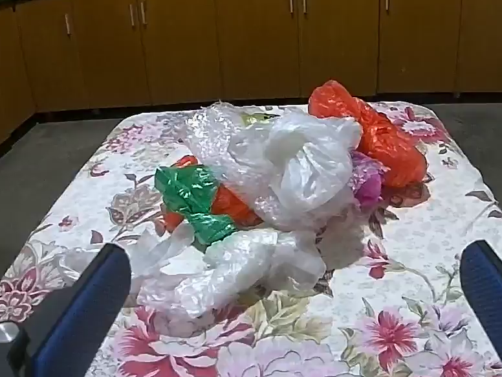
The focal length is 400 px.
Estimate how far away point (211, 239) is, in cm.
37.1
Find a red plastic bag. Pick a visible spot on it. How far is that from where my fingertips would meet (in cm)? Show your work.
Where the fingertips would meet: pixel (296, 240), depth ~ 13.1 cm
Red plastic bag: pixel (384, 142), depth ~ 43.9 cm
Ahead = object depth - fingertip depth = 43.9 - 13.1 = 30.8 cm
Right of the fingertips ~ 9.8 cm
Down from the fingertips ~ -2.8 cm
Total distance = sqrt(ahead**2 + right**2 + down**2) = sqrt(30.8**2 + 9.8**2 + (-2.8)**2) = 32.4 cm
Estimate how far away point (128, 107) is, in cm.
198.2
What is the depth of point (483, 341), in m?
0.262
